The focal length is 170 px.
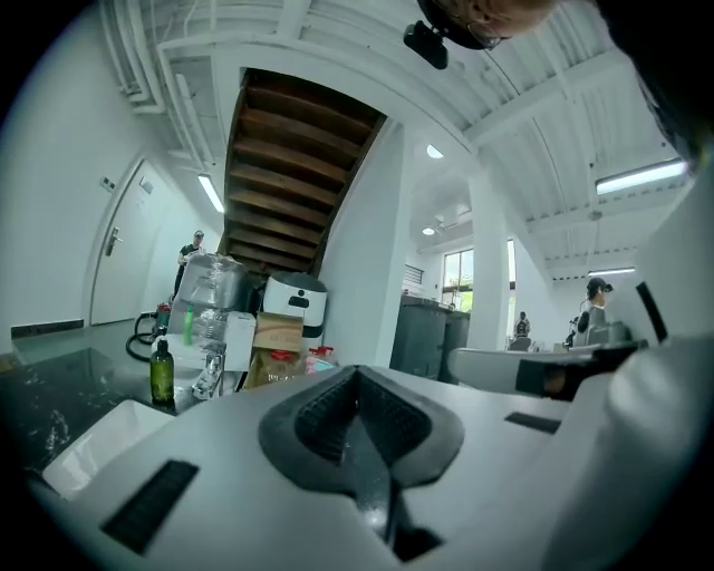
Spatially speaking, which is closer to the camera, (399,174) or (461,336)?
(399,174)

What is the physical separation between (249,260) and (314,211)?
1205mm

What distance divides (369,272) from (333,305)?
0.688 metres

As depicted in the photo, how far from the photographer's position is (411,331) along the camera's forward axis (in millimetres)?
1029

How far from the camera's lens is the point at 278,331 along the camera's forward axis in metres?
1.007

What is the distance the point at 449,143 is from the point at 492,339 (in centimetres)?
161.2

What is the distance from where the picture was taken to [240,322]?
34.27 inches

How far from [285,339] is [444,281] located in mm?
7378

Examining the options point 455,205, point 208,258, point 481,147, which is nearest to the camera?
point 208,258

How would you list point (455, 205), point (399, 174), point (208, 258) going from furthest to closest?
1. point (455, 205)
2. point (208, 258)
3. point (399, 174)

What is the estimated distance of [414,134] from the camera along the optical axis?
1.068m

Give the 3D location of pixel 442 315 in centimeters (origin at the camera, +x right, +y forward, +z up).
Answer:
(64.8, 119.5, -23.2)

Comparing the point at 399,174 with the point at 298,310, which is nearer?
the point at 399,174

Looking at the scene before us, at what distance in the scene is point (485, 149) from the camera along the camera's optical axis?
1217 millimetres

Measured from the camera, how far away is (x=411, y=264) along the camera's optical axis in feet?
23.966

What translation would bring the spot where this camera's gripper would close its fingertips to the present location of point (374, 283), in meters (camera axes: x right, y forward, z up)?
(0.090, 0.857, 0.058)

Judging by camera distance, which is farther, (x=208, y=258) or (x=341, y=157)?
(x=341, y=157)

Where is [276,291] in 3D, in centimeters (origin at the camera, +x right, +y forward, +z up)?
(-64.2, 125.3, -5.5)

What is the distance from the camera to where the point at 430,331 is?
3.617 ft

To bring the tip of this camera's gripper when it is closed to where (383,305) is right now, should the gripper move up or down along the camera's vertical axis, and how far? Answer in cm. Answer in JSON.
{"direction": "down", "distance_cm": 4.9}

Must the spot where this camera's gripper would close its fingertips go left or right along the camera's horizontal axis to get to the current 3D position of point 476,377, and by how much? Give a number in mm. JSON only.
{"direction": "right", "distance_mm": 76}

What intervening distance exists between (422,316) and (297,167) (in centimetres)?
174.4

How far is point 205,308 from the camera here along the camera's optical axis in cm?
105.4

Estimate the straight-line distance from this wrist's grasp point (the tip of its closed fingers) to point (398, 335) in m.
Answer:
1.024

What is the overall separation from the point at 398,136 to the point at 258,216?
1722mm

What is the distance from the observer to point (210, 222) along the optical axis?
285.6 cm

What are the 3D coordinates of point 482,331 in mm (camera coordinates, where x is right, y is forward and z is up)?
(928, 1059, -350)
